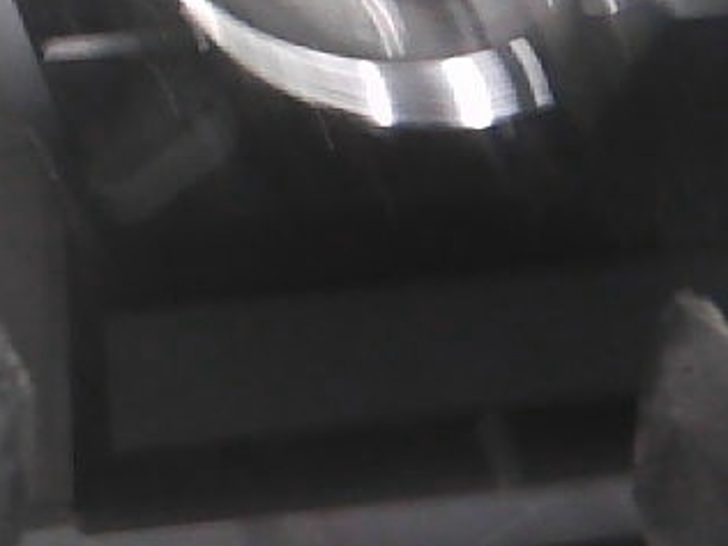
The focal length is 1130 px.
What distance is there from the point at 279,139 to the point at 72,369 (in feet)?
0.289

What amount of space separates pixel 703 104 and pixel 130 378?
0.617 feet

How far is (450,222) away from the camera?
1.071 feet

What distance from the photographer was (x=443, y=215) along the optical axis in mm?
327

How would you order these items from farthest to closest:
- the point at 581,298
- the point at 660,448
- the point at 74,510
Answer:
the point at 581,298
the point at 74,510
the point at 660,448

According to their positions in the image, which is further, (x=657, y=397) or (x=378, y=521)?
(x=378, y=521)

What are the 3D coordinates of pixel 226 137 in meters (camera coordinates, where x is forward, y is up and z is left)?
(0.334, 0.040, 0.041)

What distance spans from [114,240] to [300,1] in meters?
0.090

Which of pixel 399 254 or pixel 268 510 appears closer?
pixel 268 510

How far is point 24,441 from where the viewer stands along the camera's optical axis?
112 mm

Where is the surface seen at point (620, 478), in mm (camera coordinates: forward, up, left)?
(303, -53, -67)

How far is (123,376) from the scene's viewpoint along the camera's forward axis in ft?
1.008

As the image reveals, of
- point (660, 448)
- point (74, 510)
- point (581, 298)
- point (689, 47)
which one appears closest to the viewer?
point (660, 448)

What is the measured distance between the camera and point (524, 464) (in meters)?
0.303

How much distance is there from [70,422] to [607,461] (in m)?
0.141

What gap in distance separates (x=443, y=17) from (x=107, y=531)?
6.76 inches

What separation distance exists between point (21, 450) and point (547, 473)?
0.211 metres

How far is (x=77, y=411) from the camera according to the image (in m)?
0.304

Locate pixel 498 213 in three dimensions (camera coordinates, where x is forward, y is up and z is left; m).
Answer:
(0.328, 0.017, -0.039)

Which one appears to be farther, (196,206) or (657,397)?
(196,206)

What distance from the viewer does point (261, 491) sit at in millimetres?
298

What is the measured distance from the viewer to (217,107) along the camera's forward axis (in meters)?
0.337

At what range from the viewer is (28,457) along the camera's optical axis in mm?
114
